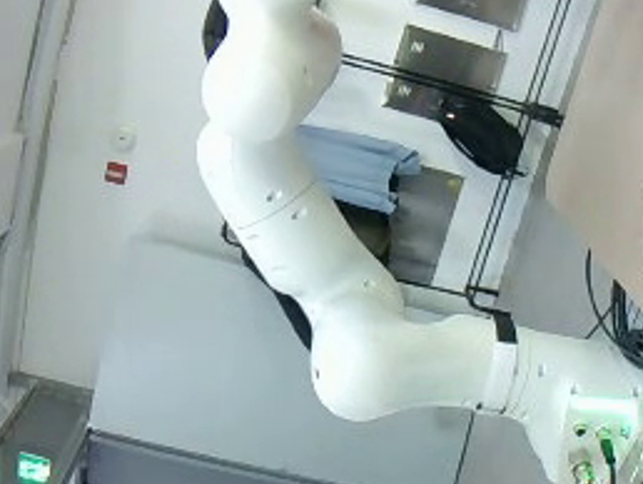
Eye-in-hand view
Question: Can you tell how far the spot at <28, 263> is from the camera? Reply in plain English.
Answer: It's about 4.75 m away.

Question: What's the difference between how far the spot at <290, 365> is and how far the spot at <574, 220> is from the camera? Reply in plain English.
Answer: By about 3.63 m.

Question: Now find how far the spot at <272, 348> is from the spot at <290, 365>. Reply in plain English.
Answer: Best guess: 0.13 m.

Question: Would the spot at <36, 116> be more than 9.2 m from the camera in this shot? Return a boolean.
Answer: false

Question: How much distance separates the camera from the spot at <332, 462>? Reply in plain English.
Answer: The spot at <332, 462> sits about 4.74 m away.

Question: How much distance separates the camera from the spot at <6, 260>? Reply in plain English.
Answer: Roughly 4.53 m from the viewpoint.

